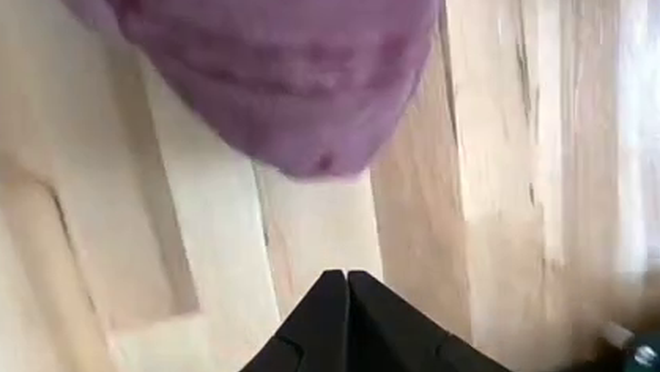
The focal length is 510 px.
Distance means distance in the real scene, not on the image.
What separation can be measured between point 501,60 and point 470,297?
11.7 centimetres

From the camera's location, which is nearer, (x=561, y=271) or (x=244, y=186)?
(x=244, y=186)

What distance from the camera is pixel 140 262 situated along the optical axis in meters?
0.22

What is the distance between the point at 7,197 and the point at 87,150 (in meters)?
0.04

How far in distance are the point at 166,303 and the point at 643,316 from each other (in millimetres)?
265

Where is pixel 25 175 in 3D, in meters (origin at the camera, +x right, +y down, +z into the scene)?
(-0.121, -0.004, 0.196)

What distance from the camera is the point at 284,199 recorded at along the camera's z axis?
227 millimetres

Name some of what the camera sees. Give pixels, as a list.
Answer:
- maroon hat [262,27]

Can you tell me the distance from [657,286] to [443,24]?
0.657ft

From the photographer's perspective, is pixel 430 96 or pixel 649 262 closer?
pixel 430 96

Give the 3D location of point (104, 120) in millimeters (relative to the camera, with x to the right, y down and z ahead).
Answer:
(-90, -26, 200)

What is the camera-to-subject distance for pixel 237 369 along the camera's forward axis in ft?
0.78

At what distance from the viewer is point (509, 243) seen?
10.34 inches

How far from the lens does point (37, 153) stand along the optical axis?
0.20 metres

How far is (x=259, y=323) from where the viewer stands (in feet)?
0.78

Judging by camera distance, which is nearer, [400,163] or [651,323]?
[400,163]

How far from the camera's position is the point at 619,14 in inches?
9.87

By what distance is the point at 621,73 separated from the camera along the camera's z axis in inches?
10.16
